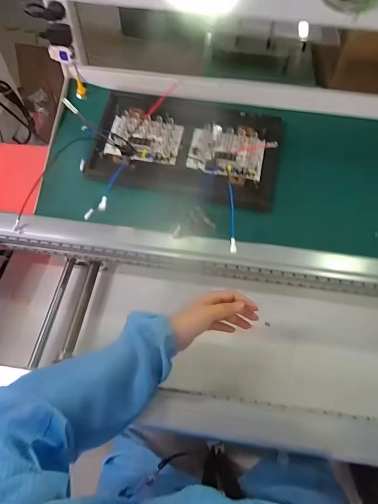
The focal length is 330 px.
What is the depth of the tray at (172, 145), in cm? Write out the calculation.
Edge pixels: (101, 130), (278, 166)
True size ≈ 33.9 cm
Apparent size = √((278 - 101)² + (166 - 130)²) = 181 px
Distance = focal length · true size / apparent size = 330 · 33.9 / 181 = 61.8 cm
